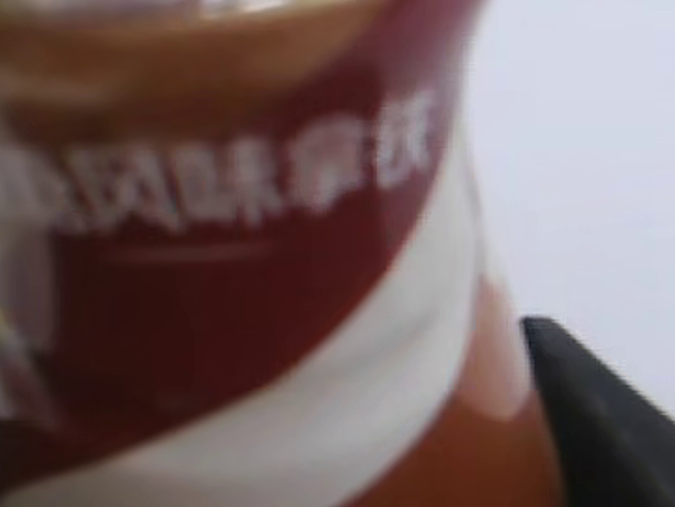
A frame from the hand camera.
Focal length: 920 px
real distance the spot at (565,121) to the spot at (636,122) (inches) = 1.4
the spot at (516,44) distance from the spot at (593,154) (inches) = 2.8
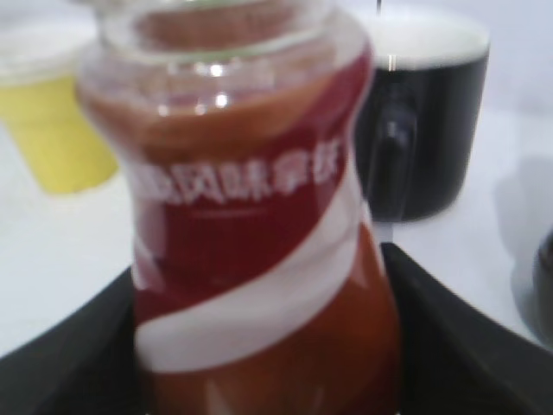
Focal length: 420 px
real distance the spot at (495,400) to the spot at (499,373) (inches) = 0.3
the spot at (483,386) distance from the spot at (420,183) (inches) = 5.8
